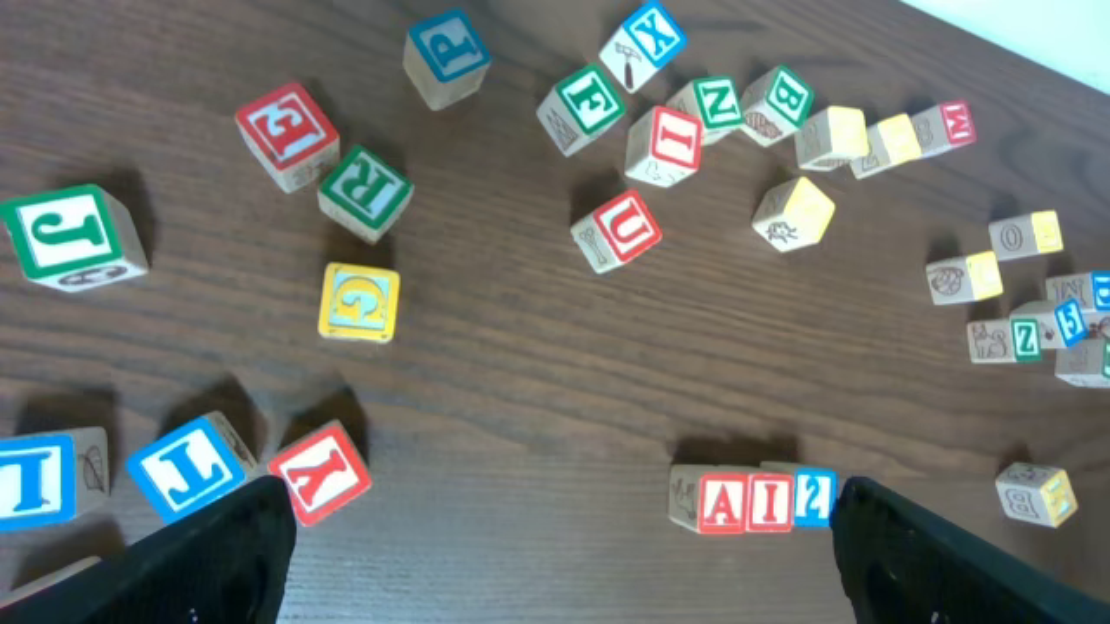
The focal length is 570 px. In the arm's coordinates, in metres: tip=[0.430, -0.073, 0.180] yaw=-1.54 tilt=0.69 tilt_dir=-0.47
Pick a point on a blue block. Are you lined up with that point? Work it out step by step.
Blue block: pixel (37, 456)
Spot straight below the gripper: (409, 432)
Error right in the picture ≈ -0.130 m
Error up in the picture ≈ -0.004 m
Picture right, in the arm's axes = (cos(yaw), sin(yaw)) = (cos(-1.54), sin(-1.54)) = (0.031, -1.000)
Picture up, in the arm's axes = (-sin(yaw), cos(yaw)) = (1.000, 0.031)
Move = error right × picture right + error up × picture up = -0.130 × (0.031, -1.000) + (-0.004) × (1.000, 0.031) = (-0.008, 0.130) m
New position = tip + move = (0.430, -0.073) + (-0.008, 0.130) = (0.422, 0.057) m
Distance to move = √((-0.008)² + 0.130²) = 0.130 m
Lined up (within 0.02 m)? 0.130 ≥ 0.02, so no
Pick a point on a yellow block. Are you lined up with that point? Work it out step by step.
Yellow block: pixel (359, 295)
Spot straight below the gripper: (409, 432)
Error right in the picture ≈ -0.027 m
Error up in the picture ≈ 0.060 m
Picture right, in the arm's axes = (cos(yaw), sin(yaw)) = (cos(-1.54), sin(-1.54)) = (0.031, -1.000)
Picture up, in the arm's axes = (-sin(yaw), cos(yaw)) = (1.000, 0.031)
Move = error right × picture right + error up × picture up = -0.027 × (0.031, -1.000) + 0.060 × (1.000, 0.031) = (0.059, 0.029) m
New position = tip + move = (0.430, -0.073) + (0.059, 0.029) = (0.489, -0.044) m
Distance to move = √(0.059² + 0.029²) = 0.066 m
Lined up (within 0.02 m)? 0.066 ≥ 0.02, so no
